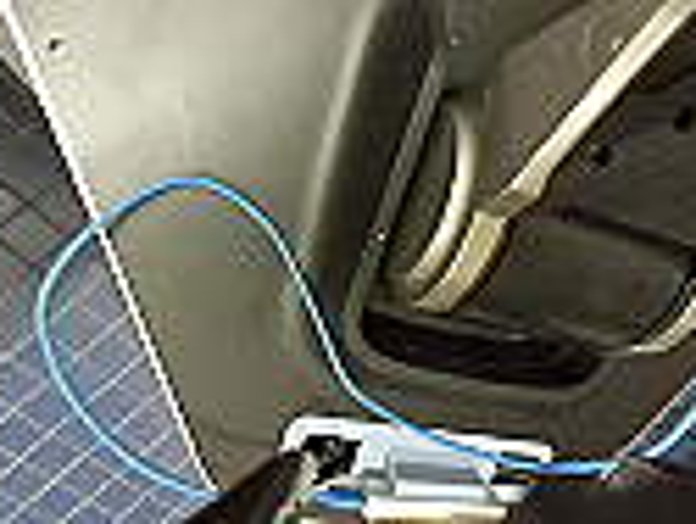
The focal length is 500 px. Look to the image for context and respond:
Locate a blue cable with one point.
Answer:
[197, 181]

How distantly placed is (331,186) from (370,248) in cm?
4.6

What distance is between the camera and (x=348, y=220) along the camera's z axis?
0.294 metres

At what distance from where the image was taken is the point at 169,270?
28.6 centimetres

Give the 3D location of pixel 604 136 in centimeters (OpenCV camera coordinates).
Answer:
(9.7, -4.7, 18.3)

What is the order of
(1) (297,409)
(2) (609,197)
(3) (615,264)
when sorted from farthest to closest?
(1) (297,409) → (3) (615,264) → (2) (609,197)

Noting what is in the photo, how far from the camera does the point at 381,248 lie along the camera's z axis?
0.281 meters

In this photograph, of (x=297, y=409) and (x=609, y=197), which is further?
(x=297, y=409)

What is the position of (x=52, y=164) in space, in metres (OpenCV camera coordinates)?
(-0.311, -0.103, 0.546)

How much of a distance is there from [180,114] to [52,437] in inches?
21.54

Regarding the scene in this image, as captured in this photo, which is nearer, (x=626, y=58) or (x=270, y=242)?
(x=626, y=58)

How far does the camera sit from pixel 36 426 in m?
0.628

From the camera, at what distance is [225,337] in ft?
0.995

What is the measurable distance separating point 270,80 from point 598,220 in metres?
0.190

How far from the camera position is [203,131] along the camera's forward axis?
10.92 inches

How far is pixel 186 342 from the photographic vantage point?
0.978ft

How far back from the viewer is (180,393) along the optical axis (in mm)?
304

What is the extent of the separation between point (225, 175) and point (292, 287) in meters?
0.076
